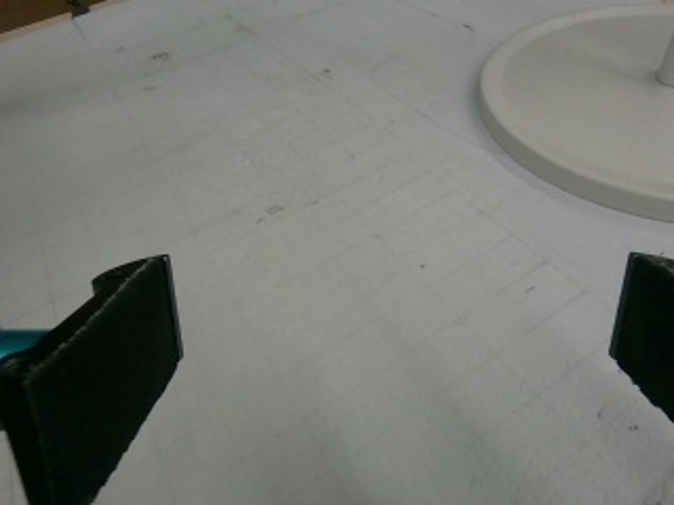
Compute the depth of the spot at <331, 333> in camera coordinates.
Answer: 0.181 meters
how far away is the spot at <329, 438> from the camera in this shot
Answer: 0.153 meters
Can you tell how far the spot at <466, 30> is from the camera?
Answer: 0.348 meters
